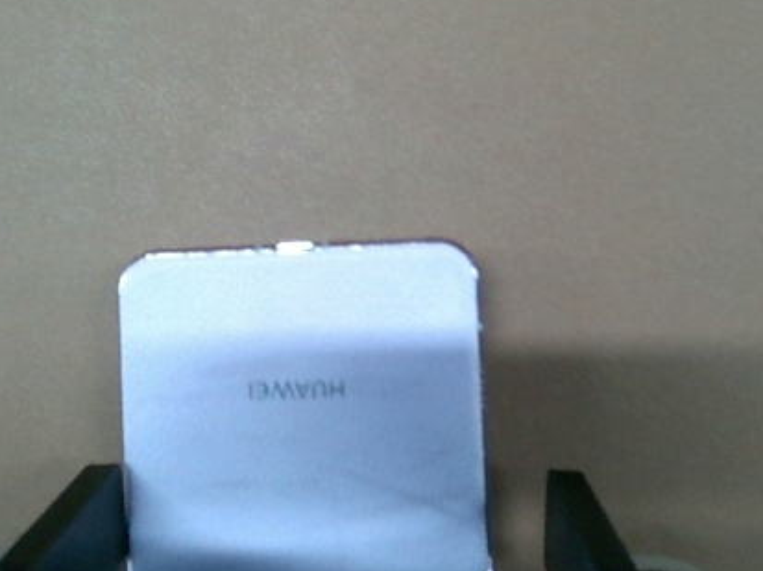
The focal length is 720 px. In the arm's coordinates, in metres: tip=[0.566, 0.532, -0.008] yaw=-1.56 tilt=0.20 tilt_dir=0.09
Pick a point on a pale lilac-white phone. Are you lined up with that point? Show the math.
Pale lilac-white phone: at (305, 446)
Going straight down, the gripper lands at: (341, 486)
Gap right in the picture: about -0.006 m
Gap up in the picture: about 0.013 m
Picture right, in the arm's axes = (cos(yaw), sin(yaw)) = (cos(-1.56), sin(-1.56)) = (0.011, -1.000)
Picture up, in the arm's axes = (-sin(yaw), cos(yaw)) = (1.000, 0.011)
Move = gap right * picture right + gap up * picture up = -0.006 * (0.011, -1.000) + 0.013 * (1.000, 0.011) = (0.013, 0.006) m
Goal = tip + move = (0.566, 0.532) + (0.013, 0.006) = (0.579, 0.538) m
Length of the move = sqrt(0.013^2 + 0.006^2) = 0.014 m
Lined up (within 0.02 m)? 0.014 < 0.02, so yes
